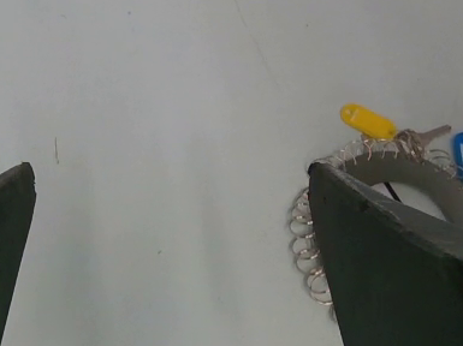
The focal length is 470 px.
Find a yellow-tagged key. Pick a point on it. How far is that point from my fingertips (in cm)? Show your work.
Where the fingertips would meet: at (170, 178), depth ≈ 14.9 cm
Yellow-tagged key: at (371, 124), depth ≈ 40.5 cm
Forward = object depth − fingertip depth = 40.5 − 14.9 = 25.6 cm
Right of the fingertips ≈ 17.0 cm
Down from the fingertips ≈ -1.6 cm
Straight-line distance = √(forward² + right² + down²) = √(25.6² + 17.0² + (-1.6)²) = 30.8 cm
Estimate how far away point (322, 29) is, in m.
0.45
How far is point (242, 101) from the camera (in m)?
0.42
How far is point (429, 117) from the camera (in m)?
0.41
